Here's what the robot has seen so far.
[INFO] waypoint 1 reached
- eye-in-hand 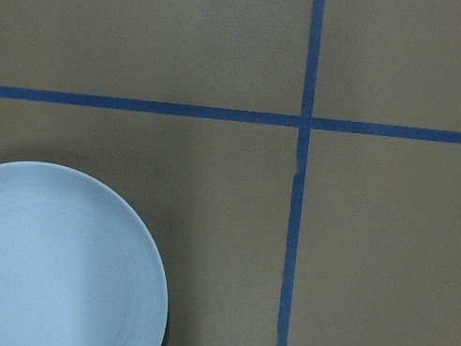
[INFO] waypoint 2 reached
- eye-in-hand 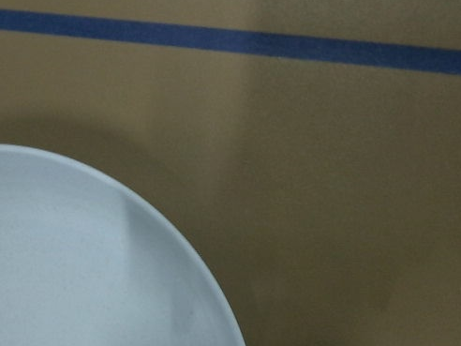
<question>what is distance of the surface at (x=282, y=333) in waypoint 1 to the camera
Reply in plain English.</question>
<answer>It's 37.1cm away.</answer>
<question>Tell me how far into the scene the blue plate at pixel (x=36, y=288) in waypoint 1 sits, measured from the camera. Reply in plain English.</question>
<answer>Approximately 36.9cm.</answer>
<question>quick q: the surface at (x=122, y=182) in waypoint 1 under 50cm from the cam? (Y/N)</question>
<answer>Y</answer>
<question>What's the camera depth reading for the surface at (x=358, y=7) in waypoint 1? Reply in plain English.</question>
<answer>Around 38.0cm.</answer>
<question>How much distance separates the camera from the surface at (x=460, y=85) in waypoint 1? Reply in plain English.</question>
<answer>I'd estimate 37.8cm.</answer>
